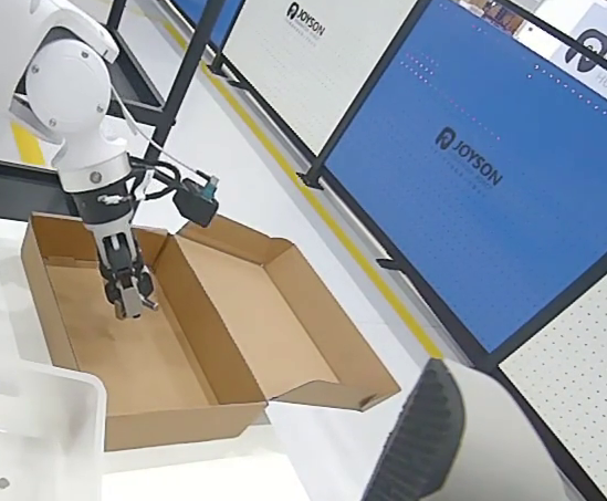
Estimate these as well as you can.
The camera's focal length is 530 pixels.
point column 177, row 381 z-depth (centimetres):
60
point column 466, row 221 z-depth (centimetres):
209
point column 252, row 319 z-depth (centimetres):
76
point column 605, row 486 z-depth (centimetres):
164
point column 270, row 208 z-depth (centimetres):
215
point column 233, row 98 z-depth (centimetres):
289
